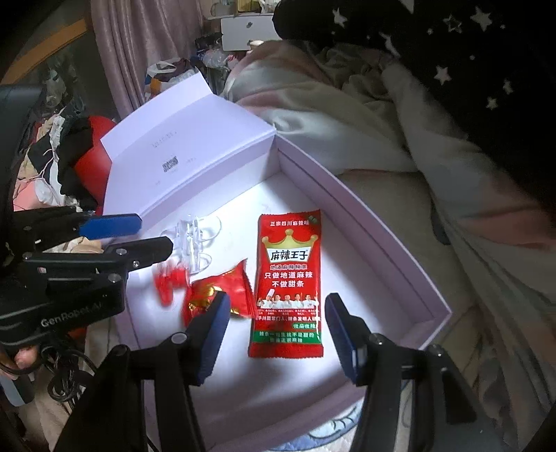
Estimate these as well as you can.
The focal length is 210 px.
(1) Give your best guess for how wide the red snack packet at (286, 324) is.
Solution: 5.5 cm.
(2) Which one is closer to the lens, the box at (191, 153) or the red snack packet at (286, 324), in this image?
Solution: The red snack packet.
